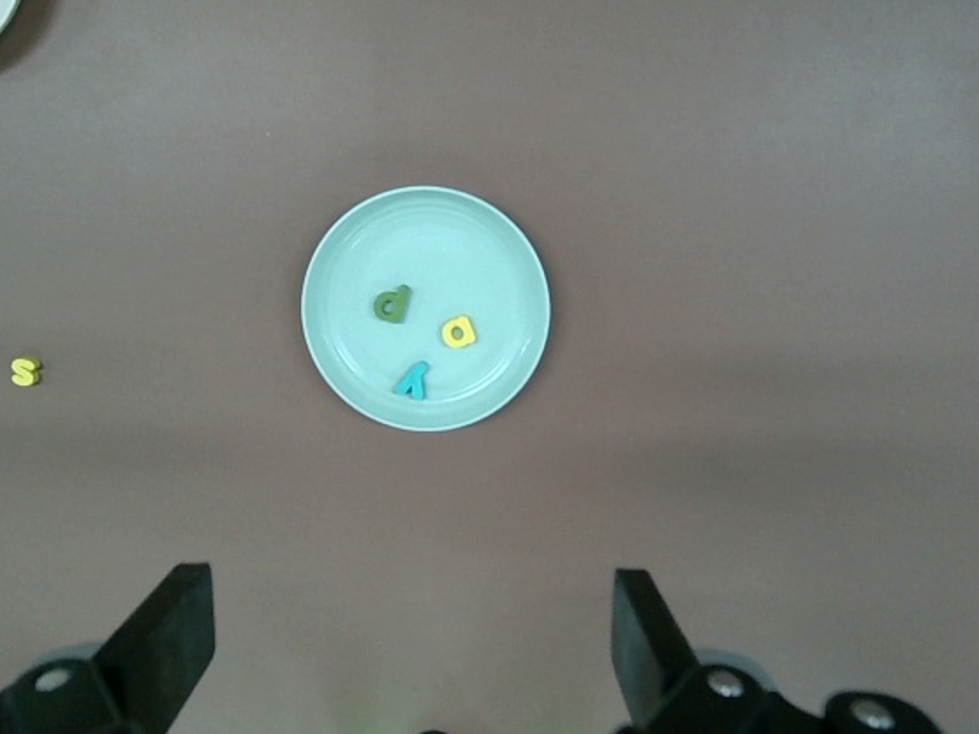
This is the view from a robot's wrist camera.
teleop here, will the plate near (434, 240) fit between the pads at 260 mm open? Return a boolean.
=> True
